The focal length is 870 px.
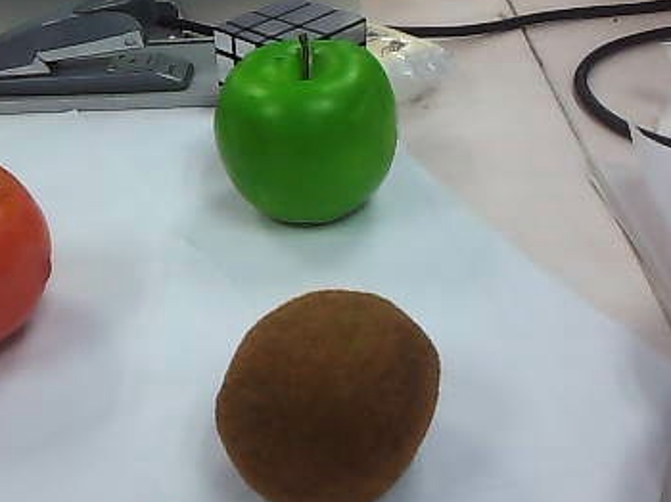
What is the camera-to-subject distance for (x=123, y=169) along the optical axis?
0.440m

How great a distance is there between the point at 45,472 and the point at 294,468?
0.304ft

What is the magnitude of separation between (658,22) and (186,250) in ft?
1.180

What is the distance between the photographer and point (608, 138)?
17.70 inches

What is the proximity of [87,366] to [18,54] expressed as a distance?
0.256 m

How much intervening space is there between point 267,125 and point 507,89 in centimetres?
19.5

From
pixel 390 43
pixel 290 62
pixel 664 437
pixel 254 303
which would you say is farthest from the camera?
pixel 390 43

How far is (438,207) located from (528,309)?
0.075m

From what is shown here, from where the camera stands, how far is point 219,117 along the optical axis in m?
0.375

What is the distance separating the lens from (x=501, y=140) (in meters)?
0.452

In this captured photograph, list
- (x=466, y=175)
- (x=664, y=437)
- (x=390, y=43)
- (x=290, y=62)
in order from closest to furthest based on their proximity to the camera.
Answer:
1. (x=664, y=437)
2. (x=290, y=62)
3. (x=466, y=175)
4. (x=390, y=43)

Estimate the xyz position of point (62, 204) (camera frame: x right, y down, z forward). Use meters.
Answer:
(-0.133, -0.022, 0.414)

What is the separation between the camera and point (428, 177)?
0.425 m

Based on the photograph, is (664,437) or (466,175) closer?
(664,437)

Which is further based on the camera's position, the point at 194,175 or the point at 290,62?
the point at 194,175

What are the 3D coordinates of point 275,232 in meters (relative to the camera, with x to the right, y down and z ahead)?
(-0.027, -0.008, 0.389)

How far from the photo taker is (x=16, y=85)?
50.4 cm

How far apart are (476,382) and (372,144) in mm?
109

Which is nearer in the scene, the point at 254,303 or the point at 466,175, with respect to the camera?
the point at 254,303

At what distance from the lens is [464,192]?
41.3 cm

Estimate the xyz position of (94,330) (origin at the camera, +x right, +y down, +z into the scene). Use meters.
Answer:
(-0.094, 0.032, 0.338)

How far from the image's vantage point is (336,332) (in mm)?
242

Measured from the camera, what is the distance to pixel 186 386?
1.029 feet
